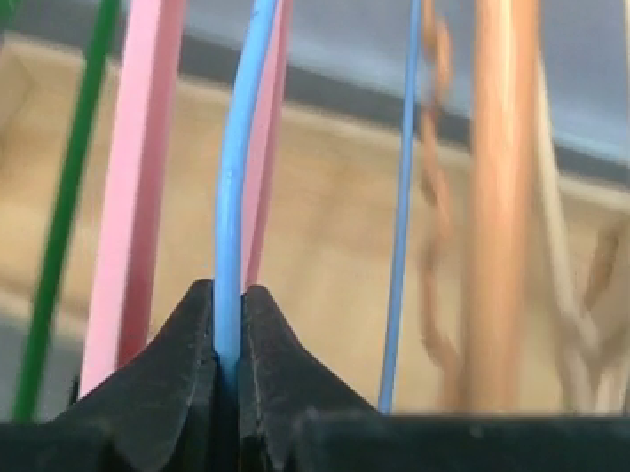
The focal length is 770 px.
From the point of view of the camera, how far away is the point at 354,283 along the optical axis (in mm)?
613

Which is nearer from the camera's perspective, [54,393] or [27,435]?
[27,435]

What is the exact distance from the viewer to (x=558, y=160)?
2.152ft

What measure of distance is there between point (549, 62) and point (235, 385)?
0.583 m

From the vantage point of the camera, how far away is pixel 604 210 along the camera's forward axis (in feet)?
1.926

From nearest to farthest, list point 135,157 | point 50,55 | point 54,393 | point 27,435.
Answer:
point 27,435 → point 135,157 → point 54,393 → point 50,55

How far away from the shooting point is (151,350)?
10.4cm

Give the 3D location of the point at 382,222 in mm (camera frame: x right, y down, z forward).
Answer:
(53, -11, 634)

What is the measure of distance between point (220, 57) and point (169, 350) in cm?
65.4

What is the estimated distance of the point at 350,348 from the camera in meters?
0.591

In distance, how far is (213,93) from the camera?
0.642 metres

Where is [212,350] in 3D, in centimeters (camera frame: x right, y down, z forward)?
(-1.4, 1.6, 10.6)

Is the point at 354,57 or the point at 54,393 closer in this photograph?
the point at 54,393

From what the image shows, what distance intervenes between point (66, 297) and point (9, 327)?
0.181 feet

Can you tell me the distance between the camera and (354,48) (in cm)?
69.7

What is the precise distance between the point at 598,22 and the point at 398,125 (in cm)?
18.3

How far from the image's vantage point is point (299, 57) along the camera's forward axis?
2.359ft

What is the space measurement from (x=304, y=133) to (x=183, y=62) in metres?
0.167

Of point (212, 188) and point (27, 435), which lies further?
point (212, 188)

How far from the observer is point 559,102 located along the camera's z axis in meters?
0.658

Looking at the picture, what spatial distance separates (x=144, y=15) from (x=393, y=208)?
1.655 ft

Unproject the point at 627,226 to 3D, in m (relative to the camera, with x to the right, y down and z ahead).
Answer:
(0.227, -0.008, 0.586)

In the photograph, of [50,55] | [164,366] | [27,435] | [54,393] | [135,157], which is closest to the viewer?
[27,435]
